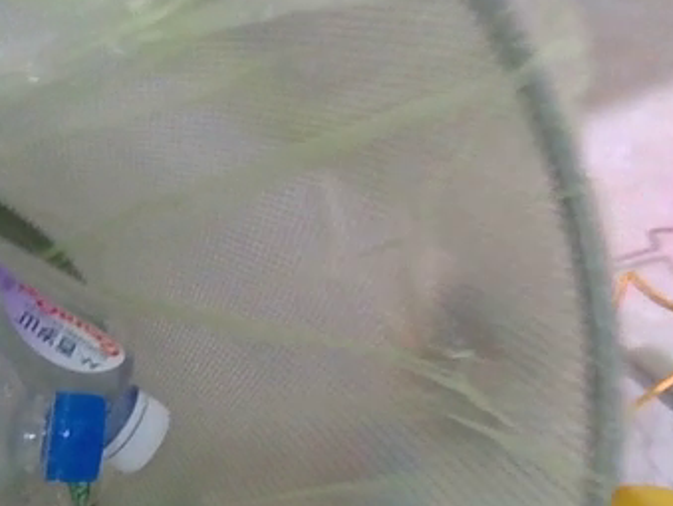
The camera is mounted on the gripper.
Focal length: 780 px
Q: Could you estimate how far the spot at [670, 344] is from the camera (cm)? Roughly is fine. Leave out the unit.
A: 76
Q: Say the depth of the spot at [604, 74]. In cm, please. Roughly is fine. Leave out the unit.
A: 49
Q: Say the depth of the spot at [52, 332]. In cm, please. Roughly is fine. Leave out the unit.
A: 29
Q: Of the spot at [435, 163] and the spot at [16, 175], which sits deeper in the scene?
A: spot at [16, 175]
Q: Depth to the spot at [20, 2], please. In cm, please. Roughly is fine. Leave out the unit.
A: 25
Q: How far away does the spot at [46, 437] sit from the point where this was shot (cm)? Roughly is fine. Leave out the unit.
A: 26
Q: how far is the spot at [670, 344] from the spot at [604, 74] in real life
In cm, please. Roughly is fine. Leave out the unit.
A: 36
